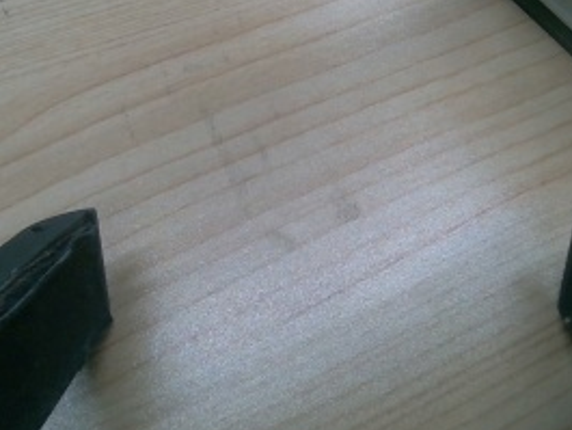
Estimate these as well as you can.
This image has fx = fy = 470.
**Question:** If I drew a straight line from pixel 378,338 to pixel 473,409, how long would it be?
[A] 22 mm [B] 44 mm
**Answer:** [A] 22 mm

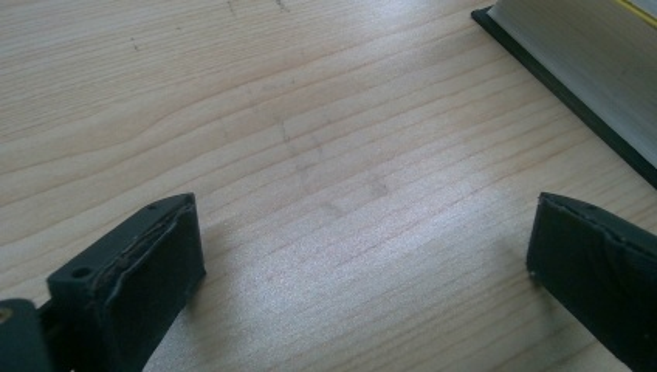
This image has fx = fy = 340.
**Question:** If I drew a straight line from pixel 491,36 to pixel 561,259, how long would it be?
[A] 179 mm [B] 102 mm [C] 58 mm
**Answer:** [B] 102 mm

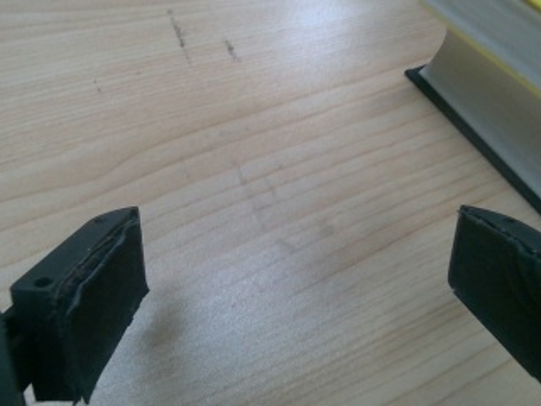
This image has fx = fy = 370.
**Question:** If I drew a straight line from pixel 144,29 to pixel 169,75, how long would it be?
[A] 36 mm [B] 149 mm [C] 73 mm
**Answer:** [A] 36 mm

